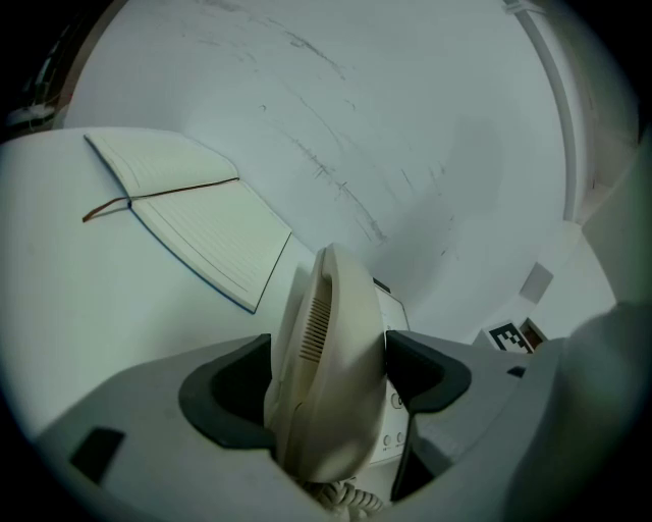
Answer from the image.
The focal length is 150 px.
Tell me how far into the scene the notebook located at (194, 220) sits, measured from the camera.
12.2 centimetres.
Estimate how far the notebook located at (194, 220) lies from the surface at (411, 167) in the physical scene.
38.0 centimetres.
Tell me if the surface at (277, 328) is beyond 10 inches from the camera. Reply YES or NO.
NO.
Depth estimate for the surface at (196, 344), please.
7.3 centimetres.
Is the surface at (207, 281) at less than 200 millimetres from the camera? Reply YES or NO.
YES.
